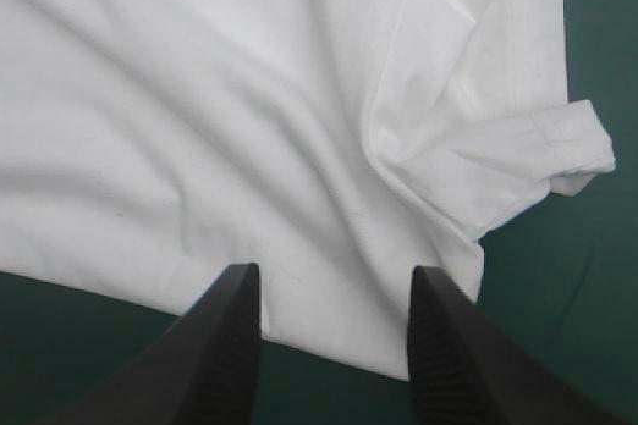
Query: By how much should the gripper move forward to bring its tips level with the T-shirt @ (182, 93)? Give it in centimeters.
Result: 17.0 cm
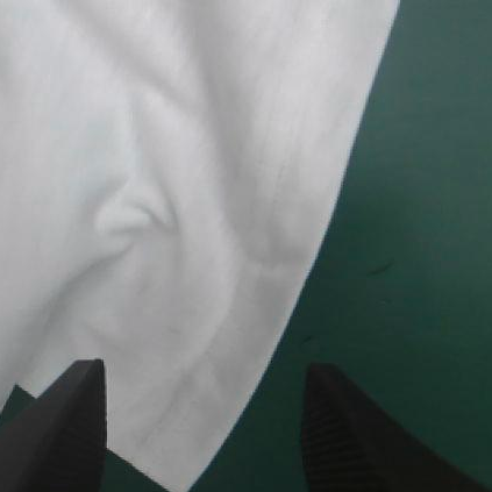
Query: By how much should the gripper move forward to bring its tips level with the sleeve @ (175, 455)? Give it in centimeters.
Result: 5.5 cm
